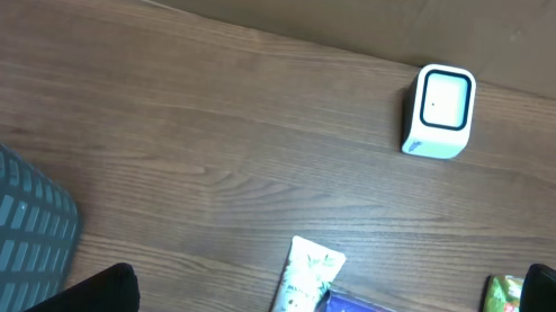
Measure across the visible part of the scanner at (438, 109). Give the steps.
Physical span ≈ 14.2 cm
Edge pixels: (432, 158), (444, 65)
Apparent span = √((444 − 432)² + (158 − 65)²) = 94 px
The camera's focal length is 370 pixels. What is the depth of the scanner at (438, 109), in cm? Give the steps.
Depth = focal length × physical span ÷ apparent span = 370 × 14.2 ÷ 94 = 55.9 cm
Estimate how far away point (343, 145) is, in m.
0.575
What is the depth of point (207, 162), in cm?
53.8
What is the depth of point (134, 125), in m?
0.542
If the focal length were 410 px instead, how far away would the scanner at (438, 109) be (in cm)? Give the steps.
Depth = focal length × physical span ÷ apparent span = 410 × 14.2 ÷ 94 = 61.9 cm
